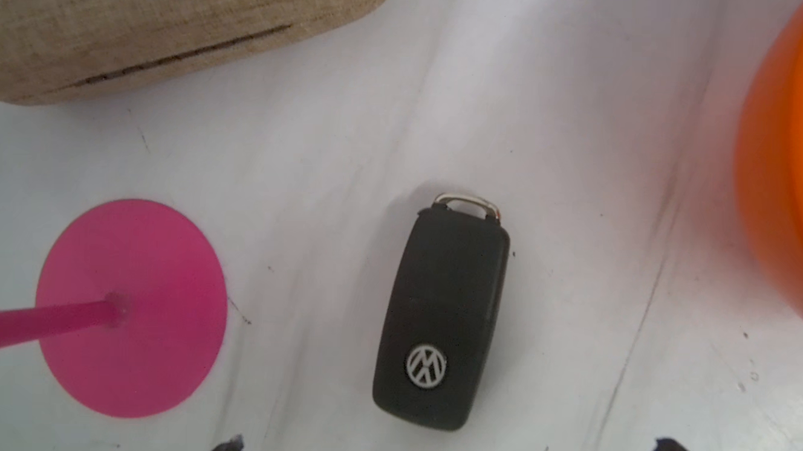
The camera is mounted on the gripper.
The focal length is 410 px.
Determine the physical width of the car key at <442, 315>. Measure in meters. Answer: Around 0.033 meters across.
